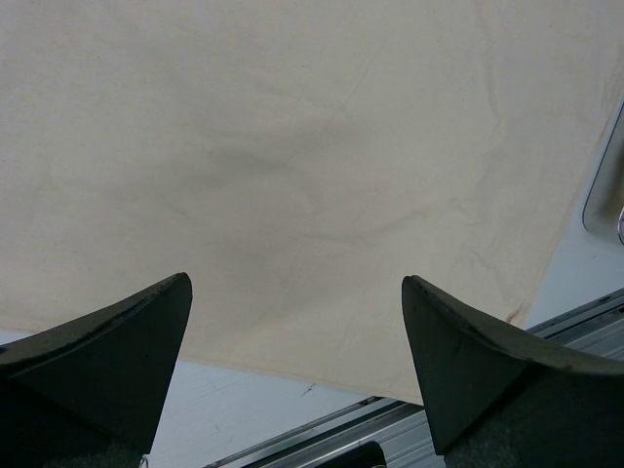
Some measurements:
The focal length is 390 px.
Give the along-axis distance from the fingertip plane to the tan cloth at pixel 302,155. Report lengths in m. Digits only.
0.173

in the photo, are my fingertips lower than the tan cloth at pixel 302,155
yes

